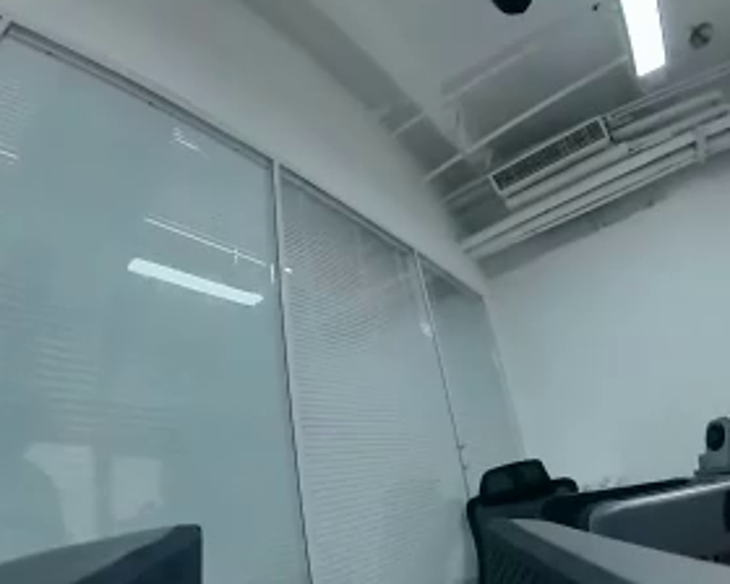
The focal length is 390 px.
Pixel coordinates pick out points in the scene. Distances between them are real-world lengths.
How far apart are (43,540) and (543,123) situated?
346.5cm

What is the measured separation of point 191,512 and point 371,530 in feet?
2.029

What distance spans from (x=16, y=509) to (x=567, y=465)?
293.0 centimetres

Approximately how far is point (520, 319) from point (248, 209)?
236.9 cm

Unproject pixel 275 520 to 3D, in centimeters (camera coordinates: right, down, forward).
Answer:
(-23.2, 58.5, 89.8)

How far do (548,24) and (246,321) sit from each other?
2427mm

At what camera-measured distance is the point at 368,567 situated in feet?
3.427

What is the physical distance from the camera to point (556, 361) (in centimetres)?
271.8

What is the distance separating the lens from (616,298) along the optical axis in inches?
102.97

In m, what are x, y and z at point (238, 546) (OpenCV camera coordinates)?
(-0.301, 0.600, 0.795)

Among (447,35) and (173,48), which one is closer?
(173,48)

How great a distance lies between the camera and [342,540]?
1.017m

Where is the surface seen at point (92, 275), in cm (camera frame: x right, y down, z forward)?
(-61.9, -5.1, 79.6)

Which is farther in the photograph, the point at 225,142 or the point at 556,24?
the point at 556,24

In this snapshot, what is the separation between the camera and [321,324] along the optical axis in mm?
1362

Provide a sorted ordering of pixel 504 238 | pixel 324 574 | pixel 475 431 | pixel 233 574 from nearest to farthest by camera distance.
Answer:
pixel 233 574 → pixel 324 574 → pixel 475 431 → pixel 504 238

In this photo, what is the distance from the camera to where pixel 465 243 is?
3.046m

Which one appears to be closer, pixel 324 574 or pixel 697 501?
pixel 697 501

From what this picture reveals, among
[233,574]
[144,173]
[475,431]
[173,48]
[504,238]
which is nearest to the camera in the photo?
[233,574]

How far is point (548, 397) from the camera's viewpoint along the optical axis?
8.718ft

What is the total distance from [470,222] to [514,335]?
100.4 cm

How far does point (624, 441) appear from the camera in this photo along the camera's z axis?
7.460ft

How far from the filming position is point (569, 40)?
84.89 inches
